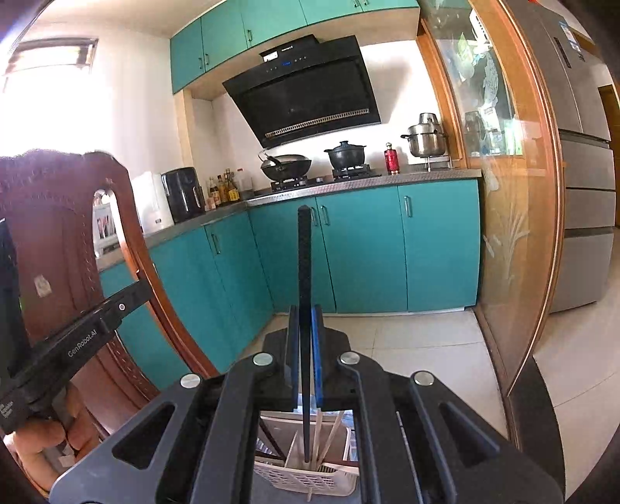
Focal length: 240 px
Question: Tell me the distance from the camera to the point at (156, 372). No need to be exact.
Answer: 0.68m

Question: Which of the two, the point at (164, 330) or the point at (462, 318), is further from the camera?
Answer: the point at (462, 318)

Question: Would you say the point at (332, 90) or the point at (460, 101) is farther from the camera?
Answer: the point at (332, 90)

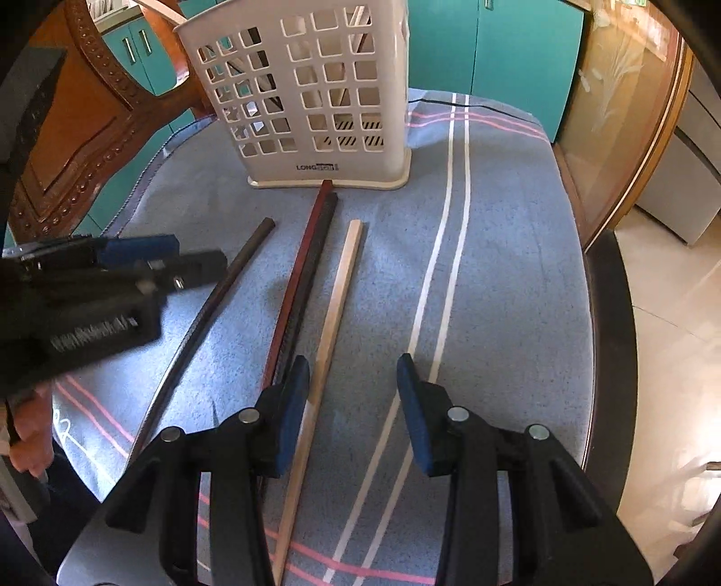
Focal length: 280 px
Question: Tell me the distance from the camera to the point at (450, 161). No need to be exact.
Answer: 0.19m

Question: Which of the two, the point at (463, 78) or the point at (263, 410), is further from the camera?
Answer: the point at (463, 78)

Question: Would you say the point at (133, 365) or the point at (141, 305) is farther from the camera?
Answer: the point at (133, 365)

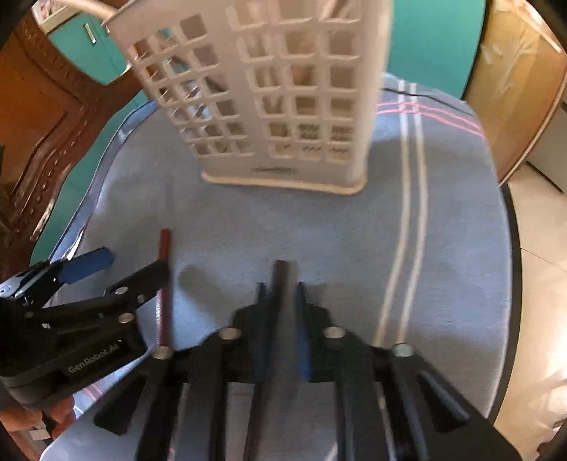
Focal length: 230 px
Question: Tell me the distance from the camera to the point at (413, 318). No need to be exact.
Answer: 0.11m

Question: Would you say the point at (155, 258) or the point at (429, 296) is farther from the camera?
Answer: the point at (155, 258)

